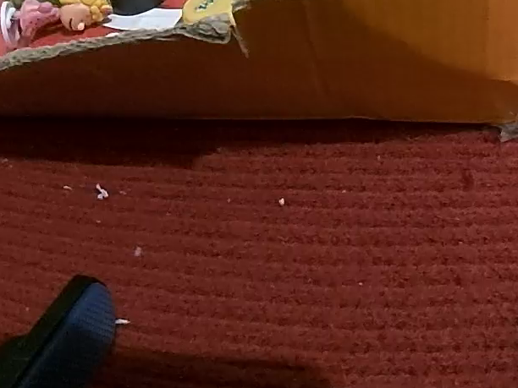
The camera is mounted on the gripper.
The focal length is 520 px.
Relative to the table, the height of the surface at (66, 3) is 2.2 cm.
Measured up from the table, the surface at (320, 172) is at 0.0 cm.
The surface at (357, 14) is 5.1 cm above the table.
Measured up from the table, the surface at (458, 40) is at 4.0 cm.
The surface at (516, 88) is 2.1 cm above the table.
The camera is 11.2 cm above the table.
